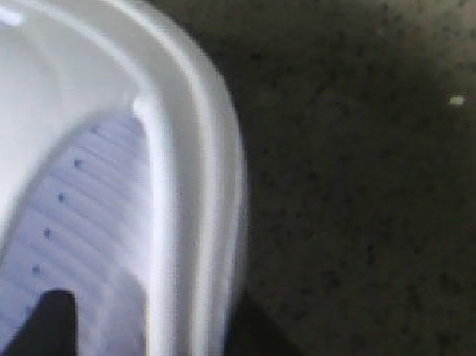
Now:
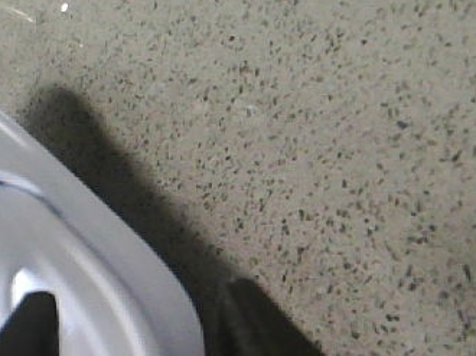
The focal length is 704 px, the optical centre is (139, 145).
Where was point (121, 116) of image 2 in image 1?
hidden
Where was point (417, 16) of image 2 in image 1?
out of view
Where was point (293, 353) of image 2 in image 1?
on the gripper
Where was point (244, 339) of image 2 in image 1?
on the gripper
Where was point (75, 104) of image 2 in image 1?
hidden
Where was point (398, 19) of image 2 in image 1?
out of view
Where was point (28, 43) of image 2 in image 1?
out of view
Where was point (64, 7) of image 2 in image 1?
out of view
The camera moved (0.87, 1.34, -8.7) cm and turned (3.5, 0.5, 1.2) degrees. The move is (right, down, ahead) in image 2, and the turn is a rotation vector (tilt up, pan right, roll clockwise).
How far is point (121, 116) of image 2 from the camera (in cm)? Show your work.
Match in image 1: hidden, so can't triangulate
Depth ≈ 33.9 cm
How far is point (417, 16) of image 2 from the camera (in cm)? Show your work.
Match in image 1: out of view, so can't triangulate
Depth ≈ 22.5 cm
